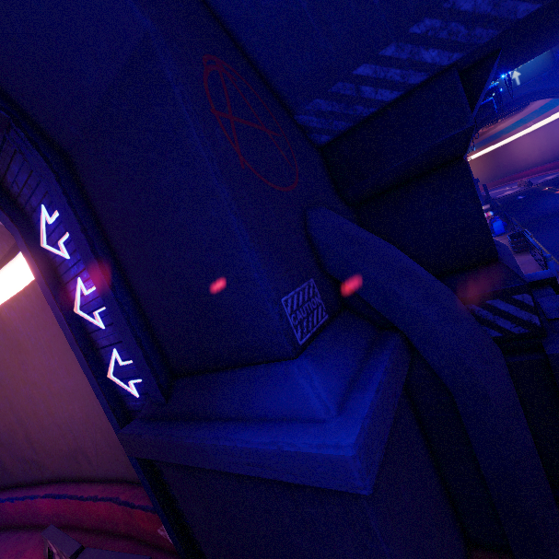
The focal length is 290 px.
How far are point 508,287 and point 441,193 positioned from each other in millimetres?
1937

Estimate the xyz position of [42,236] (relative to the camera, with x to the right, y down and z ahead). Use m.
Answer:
(-4.55, -0.82, 5.61)

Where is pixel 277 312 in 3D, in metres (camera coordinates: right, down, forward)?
(-0.03, 0.38, 3.34)

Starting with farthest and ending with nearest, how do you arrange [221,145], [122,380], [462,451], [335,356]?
[122,380] > [462,451] > [335,356] > [221,145]

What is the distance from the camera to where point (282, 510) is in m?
3.66

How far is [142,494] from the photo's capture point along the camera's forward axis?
7.70 metres

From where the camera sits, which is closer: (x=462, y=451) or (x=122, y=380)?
(x=462, y=451)

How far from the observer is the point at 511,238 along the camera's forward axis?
18516mm

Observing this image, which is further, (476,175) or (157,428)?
(476,175)

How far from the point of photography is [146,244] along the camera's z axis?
4.14 metres

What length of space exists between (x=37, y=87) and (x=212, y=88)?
2.40 metres

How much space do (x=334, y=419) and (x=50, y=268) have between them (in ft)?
19.8

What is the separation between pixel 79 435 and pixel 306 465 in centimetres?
946

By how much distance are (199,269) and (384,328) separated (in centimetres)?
286

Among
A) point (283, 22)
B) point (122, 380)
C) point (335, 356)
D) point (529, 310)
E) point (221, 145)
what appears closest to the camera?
point (221, 145)

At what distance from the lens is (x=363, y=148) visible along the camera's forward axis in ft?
17.8

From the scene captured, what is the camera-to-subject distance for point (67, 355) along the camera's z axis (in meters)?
7.95

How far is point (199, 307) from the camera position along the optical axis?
3.97m

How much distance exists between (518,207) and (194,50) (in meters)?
39.7

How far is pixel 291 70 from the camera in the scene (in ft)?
15.1

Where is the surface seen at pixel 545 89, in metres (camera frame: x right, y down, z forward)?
(34.66, -24.68, 39.52)

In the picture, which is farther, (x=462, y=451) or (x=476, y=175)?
(x=476, y=175)

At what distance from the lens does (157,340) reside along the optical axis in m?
4.73
